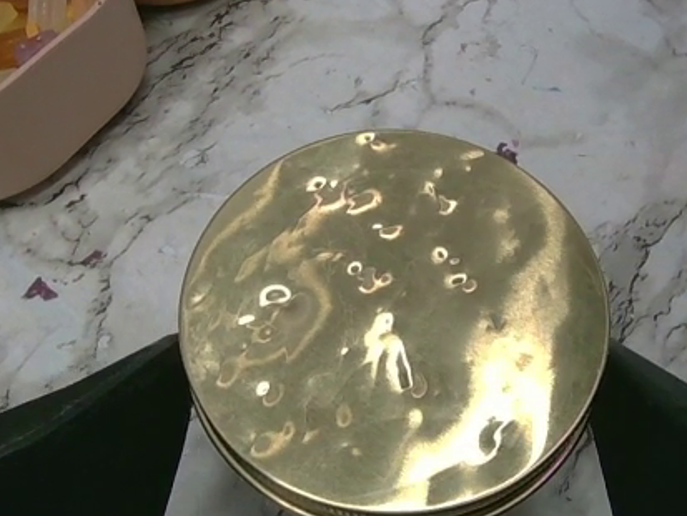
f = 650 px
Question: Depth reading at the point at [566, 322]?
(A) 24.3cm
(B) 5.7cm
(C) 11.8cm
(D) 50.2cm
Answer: C

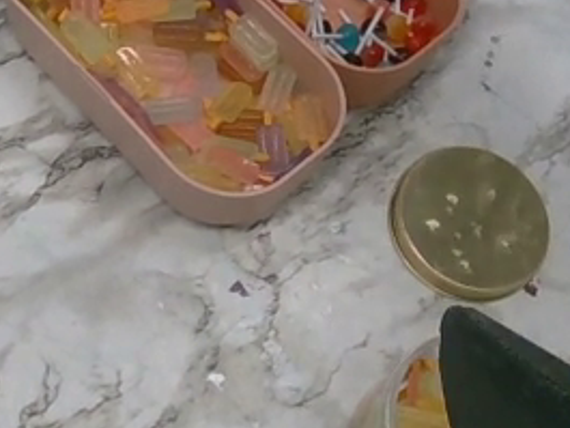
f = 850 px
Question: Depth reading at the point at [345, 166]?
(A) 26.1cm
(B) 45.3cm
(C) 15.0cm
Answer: B

